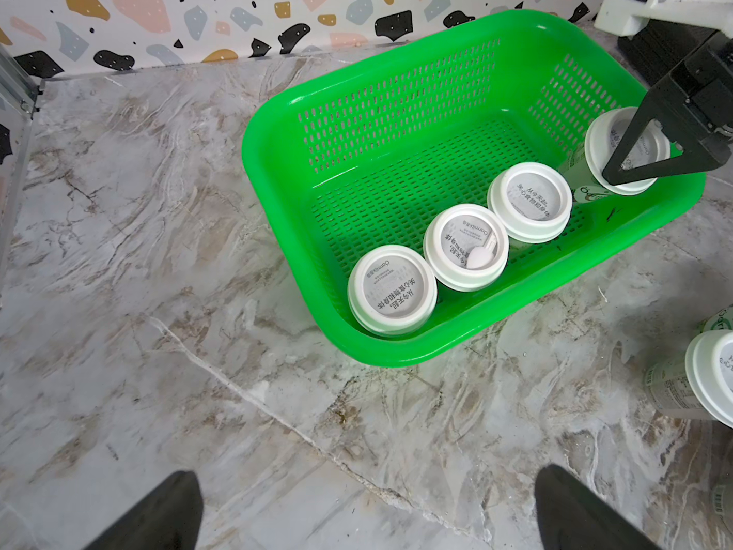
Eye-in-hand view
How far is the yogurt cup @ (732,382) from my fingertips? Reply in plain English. Estimated at 33 cm.
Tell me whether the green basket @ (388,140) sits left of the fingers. No.
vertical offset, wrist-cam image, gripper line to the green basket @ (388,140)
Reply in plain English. Move 5 cm up.
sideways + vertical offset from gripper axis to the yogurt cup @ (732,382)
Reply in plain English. Shift 28 cm right and 9 cm down.
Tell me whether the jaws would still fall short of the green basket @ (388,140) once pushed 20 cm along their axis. Yes.
